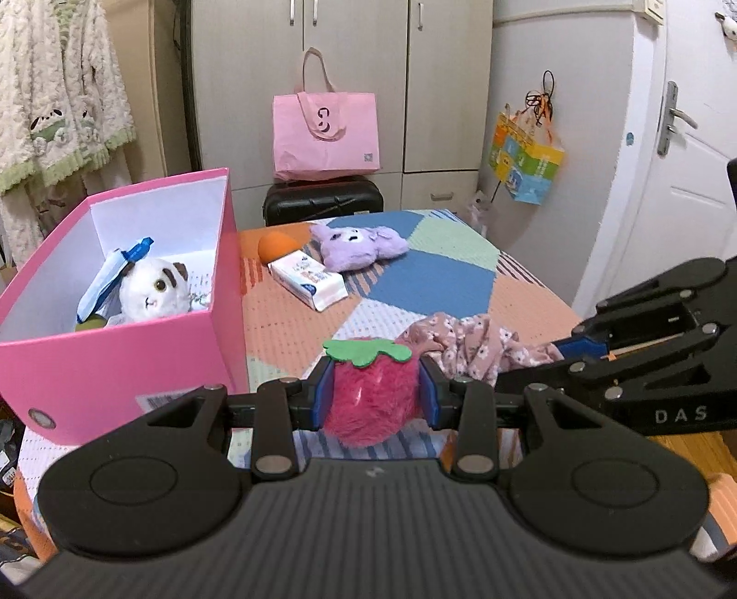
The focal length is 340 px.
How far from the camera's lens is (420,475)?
2.17 inches

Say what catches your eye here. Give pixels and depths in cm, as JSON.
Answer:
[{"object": "strawberry plush", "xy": [371, 390], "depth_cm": 13.9}, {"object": "pink box", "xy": [138, 350], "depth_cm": 14.9}]

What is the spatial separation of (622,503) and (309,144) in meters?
1.017

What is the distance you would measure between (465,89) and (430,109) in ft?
0.540

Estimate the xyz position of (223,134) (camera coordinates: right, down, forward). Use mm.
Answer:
(-466, -468, 934)

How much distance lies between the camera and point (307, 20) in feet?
2.649

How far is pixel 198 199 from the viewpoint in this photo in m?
0.373

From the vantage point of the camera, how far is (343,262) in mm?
349

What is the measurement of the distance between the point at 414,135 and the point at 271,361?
107.3cm

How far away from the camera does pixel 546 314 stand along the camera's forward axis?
1.091 ft

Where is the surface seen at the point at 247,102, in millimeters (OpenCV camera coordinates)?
(-383, -560, 903)

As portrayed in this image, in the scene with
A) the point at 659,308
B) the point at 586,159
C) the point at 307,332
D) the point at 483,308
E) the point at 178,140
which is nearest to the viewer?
the point at 659,308

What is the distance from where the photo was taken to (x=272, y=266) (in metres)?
0.358

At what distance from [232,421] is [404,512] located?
0.202 ft

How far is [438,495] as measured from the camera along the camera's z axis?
0.050 meters

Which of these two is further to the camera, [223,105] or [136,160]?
[136,160]

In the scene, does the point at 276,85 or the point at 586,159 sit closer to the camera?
the point at 586,159

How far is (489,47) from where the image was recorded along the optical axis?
0.999 meters
